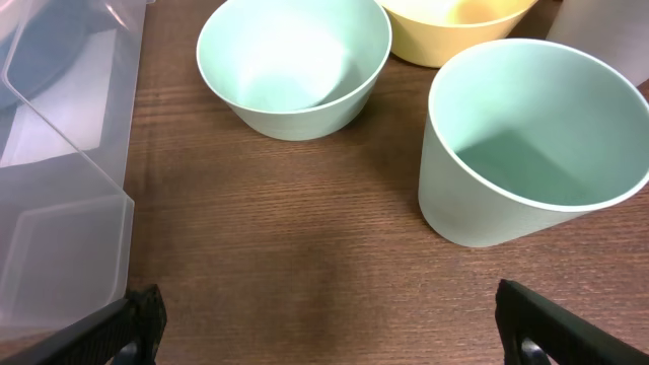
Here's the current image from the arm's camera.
- Tell me how the hand must move, in its own frame, to be at the green cup at (x=534, y=156). Reply in plain English.
- 10.9 cm right, 1.3 cm up and 8.7 cm forward from the fingertips.
- lateral/vertical alignment correction for the container at (x=79, y=140)
Reply in plain English.
- Go 14.5 cm left and 1.3 cm up.
